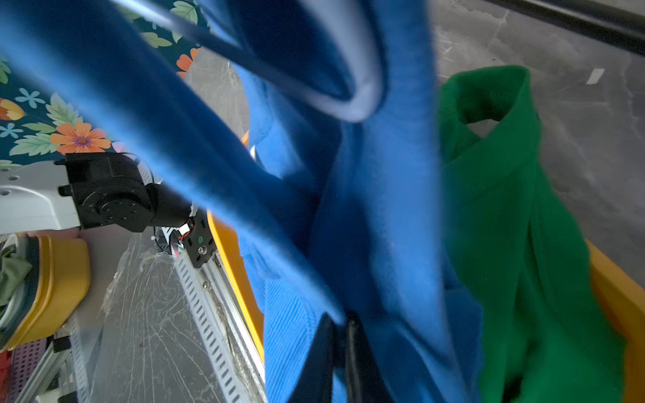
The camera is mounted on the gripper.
- depth from camera for pixel <457, 33>
[centimeters]
- 23.7 cm
- 7.2 cm — is pixel <512, 98> closer than that to the camera?
- no
- For this image, determine the depth of pixel <76, 292>. [centimeters]
- 50.4 cm
- is pixel <244, 385> more distant from the lens than pixel <521, 230>
- yes
- Tell me how far it is between pixel <546, 266> and pixel <457, 33>. [centimeters]
- 22.6 cm
